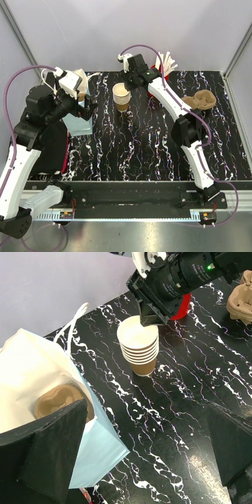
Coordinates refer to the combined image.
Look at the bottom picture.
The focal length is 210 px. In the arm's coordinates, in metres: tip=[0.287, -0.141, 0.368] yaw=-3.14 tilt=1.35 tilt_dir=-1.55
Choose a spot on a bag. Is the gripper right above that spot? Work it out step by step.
Bag: pixel (101, 446)
Where the gripper would land: (158, 461)
Gap right in the image: about -0.082 m
Gap up in the image: about 0.002 m
Image right, in the arm's axes = (cos(yaw), sin(yaw)) = (cos(-3.14), sin(-3.14)) = (-1.000, -0.002)
Image up, in the arm's axes = (-sin(yaw), cos(yaw)) = (0.002, -1.000)
Move = gap right * image right + gap up * image up = -0.082 * (-1.000, -0.002) + 0.002 * (0.002, -1.000) = (0.082, -0.002) m
New position = tip + move = (0.287, -0.141) + (0.082, -0.002) = (0.369, -0.143) m
Length of the move = sqrt(0.082^2 + (-0.002)^2) = 0.082 m
Lined up (within 0.02 m)? 0.082 >= 0.02, so no
